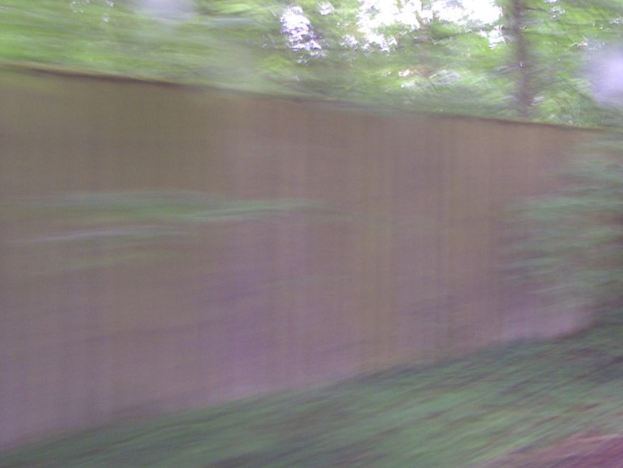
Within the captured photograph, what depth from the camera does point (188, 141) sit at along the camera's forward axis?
4438mm

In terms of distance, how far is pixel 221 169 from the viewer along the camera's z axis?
4.59 m

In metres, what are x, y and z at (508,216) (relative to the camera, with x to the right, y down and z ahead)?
(1.74, -0.16, 6.37)

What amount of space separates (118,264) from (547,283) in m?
4.47

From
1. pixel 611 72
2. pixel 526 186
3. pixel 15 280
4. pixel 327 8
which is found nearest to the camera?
pixel 327 8

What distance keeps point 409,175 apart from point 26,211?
2893mm

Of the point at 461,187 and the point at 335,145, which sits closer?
the point at 335,145

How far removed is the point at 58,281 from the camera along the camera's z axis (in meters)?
3.96

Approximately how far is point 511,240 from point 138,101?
145 inches

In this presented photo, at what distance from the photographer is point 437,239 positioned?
19.2 feet

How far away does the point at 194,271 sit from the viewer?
4.51 m

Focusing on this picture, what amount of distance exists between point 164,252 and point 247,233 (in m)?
0.59

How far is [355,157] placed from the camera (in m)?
5.28

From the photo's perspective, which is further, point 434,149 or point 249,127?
point 434,149

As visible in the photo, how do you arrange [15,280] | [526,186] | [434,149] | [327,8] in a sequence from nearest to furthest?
[327,8]
[15,280]
[434,149]
[526,186]

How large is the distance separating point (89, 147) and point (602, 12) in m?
3.23

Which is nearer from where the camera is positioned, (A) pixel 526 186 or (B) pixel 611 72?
(A) pixel 526 186

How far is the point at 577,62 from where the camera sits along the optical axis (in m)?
15.4

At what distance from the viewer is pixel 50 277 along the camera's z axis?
3831 mm

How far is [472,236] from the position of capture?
6.10 m

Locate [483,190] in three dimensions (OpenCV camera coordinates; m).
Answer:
(1.47, -0.36, 6.17)

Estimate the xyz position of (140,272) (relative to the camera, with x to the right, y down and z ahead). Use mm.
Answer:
(-994, 213, 4301)

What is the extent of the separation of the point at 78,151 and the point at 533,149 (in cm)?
423
